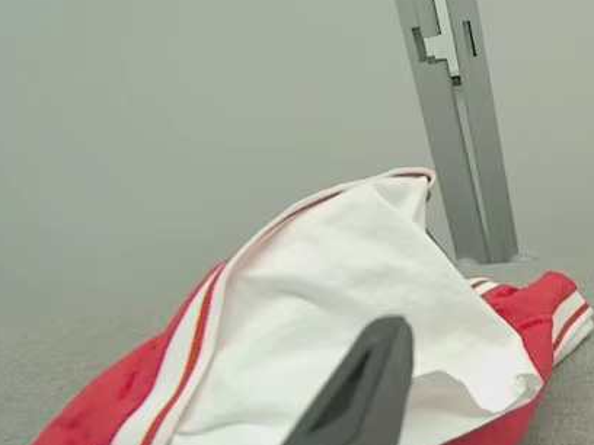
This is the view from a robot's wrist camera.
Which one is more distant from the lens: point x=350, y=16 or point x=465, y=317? point x=350, y=16
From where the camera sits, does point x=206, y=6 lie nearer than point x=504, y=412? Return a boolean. False
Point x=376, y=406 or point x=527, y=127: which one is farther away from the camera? point x=527, y=127
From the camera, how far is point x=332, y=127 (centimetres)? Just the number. 83.2
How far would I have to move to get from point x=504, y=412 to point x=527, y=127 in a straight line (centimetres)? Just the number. 55.1
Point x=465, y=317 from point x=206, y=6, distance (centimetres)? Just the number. 64.1
